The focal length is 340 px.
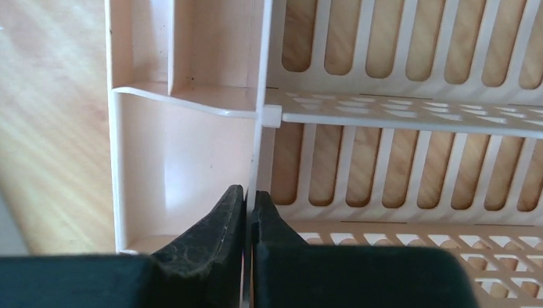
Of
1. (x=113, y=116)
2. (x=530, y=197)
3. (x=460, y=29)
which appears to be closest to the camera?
(x=113, y=116)

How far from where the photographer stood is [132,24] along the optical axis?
0.551 ft

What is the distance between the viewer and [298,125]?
0.626 feet

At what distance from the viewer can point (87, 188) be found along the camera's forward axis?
0.639ft

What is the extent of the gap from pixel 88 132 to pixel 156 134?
4.0cm

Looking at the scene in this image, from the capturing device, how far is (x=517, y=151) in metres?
0.211

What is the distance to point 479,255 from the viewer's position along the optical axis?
0.641 feet

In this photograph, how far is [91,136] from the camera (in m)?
0.187

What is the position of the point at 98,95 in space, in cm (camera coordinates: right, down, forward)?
(-9.5, -3.2, 18.1)

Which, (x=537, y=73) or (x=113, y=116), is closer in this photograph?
(x=113, y=116)

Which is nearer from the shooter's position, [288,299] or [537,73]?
[288,299]

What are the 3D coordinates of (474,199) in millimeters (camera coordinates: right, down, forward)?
(129, 29, 215)

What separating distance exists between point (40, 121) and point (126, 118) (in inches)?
2.06

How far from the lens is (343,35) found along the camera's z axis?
0.586 feet

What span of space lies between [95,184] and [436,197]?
209 mm

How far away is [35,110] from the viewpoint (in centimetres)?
17.9

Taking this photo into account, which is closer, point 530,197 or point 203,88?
point 203,88

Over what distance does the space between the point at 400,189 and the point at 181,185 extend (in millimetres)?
132

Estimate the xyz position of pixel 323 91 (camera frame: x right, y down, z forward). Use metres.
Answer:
(0.028, -0.034, 0.184)

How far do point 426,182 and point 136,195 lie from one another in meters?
0.173

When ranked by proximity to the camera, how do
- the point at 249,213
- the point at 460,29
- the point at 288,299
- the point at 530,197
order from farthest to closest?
the point at 530,197, the point at 460,29, the point at 249,213, the point at 288,299

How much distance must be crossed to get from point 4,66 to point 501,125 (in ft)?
0.790

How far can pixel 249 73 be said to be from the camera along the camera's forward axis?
7.00 inches
